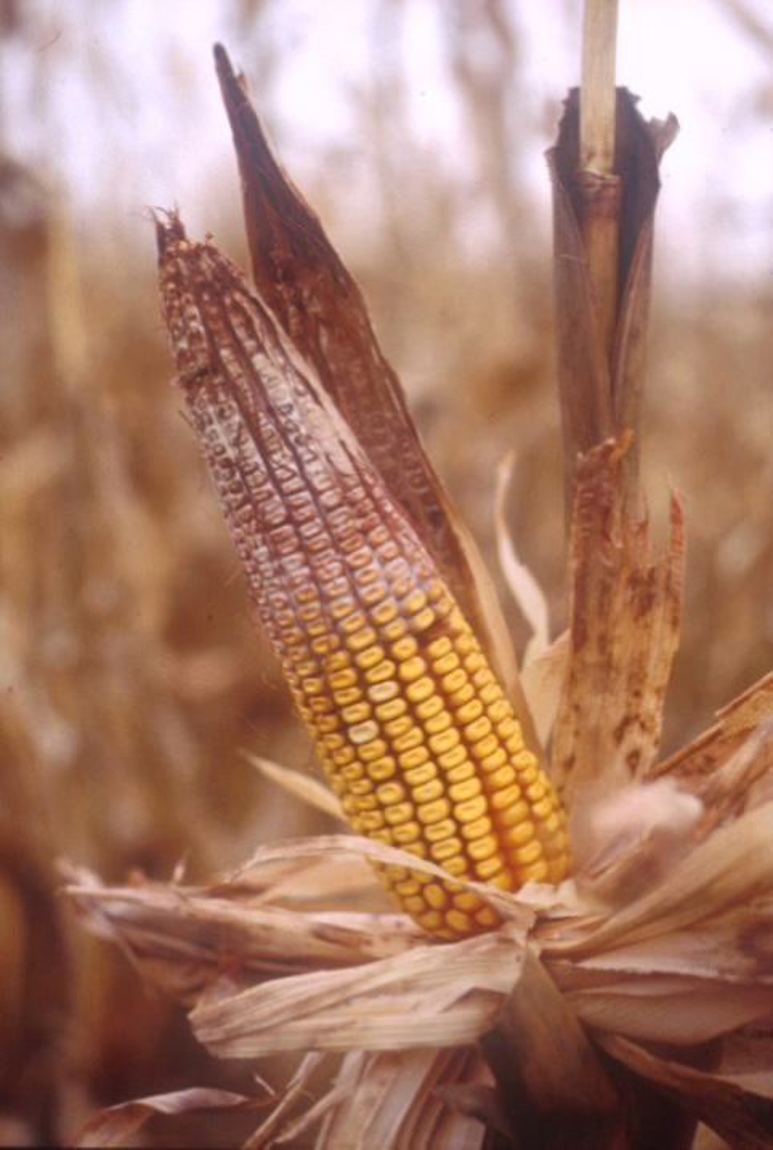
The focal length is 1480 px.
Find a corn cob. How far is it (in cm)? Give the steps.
Pixel: (358, 608)
Opposite edges: (165, 223), (493, 923)
Size in pixels = sqrt((493 - 165)^2 + (923 - 223)^2) = 773 px
True size ≈ 18.0 cm
Distance from the camera = focal length * true size / size in pixels = 1480 * 18.0 / 773 = 34.5 cm
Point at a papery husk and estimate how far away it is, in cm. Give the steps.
Pixel: (355, 368)
Opposite edges: (215, 50), (538, 753)
Size in pixels = sqrt((538 - 215)^2 + (753 - 50)^2) = 774 px
True size ≈ 18.5 cm
Distance from the camera = focal length * true size / size in pixels = 1480 * 18.5 / 774 = 35.4 cm
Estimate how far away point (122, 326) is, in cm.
43.3
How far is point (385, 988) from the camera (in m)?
0.345
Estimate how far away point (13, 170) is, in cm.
42.3
